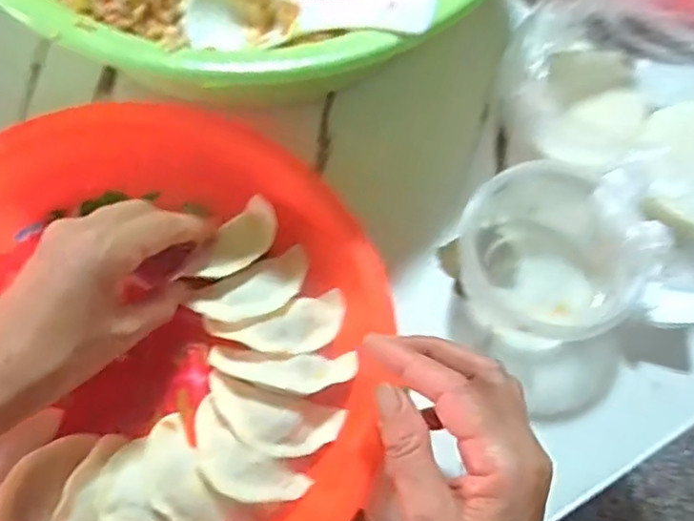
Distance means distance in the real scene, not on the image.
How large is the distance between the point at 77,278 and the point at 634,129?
349 millimetres

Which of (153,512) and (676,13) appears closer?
(153,512)

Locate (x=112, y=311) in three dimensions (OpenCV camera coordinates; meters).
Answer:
(-0.114, 0.025, 0.285)

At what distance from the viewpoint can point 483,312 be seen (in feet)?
1.256

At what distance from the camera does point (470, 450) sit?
0.252 metres

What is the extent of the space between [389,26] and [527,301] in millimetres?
175

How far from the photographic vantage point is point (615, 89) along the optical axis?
17.02 inches

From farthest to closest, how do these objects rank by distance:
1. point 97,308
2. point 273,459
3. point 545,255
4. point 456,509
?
point 545,255, point 273,459, point 97,308, point 456,509

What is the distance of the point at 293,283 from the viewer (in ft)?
1.169

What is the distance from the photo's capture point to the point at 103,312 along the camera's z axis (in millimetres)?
280

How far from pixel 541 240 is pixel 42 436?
315 mm

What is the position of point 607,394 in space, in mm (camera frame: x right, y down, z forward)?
(153, 83, 375)

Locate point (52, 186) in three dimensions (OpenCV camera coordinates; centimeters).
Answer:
(-18.2, -4.3, 37.1)

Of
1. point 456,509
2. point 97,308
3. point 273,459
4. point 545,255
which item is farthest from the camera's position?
point 545,255

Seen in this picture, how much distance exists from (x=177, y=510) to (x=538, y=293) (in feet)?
0.810

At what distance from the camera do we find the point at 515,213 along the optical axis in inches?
15.96

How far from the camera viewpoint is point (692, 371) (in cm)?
38.3

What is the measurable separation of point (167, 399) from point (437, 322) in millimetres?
168

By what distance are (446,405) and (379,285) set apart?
113 millimetres

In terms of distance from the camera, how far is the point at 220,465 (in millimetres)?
306

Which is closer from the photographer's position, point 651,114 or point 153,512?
point 153,512

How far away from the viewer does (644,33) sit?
1.389 feet
